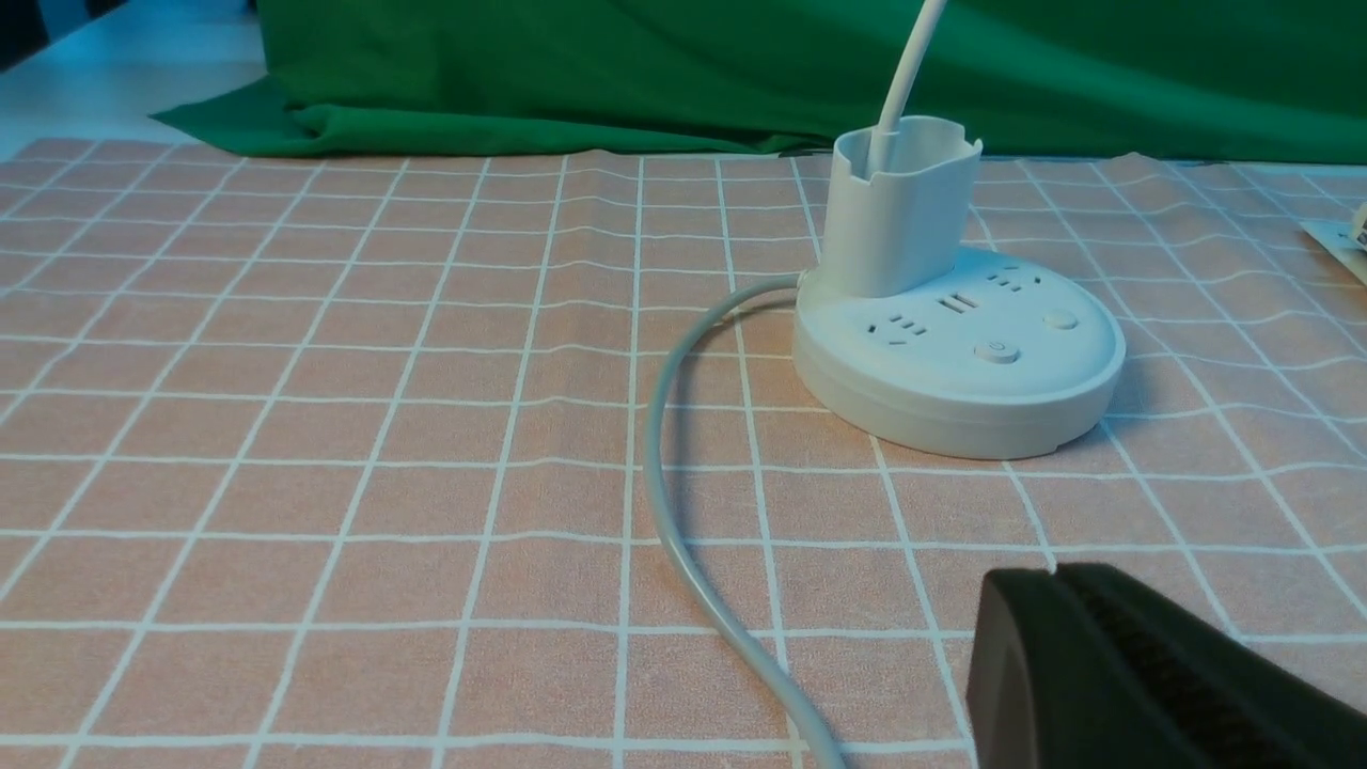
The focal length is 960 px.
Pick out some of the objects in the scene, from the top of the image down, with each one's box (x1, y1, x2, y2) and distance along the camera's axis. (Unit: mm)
1. green cloth: [155, 0, 1367, 163], 616 mm
2. white round power strip: [794, 248, 1126, 460], 372 mm

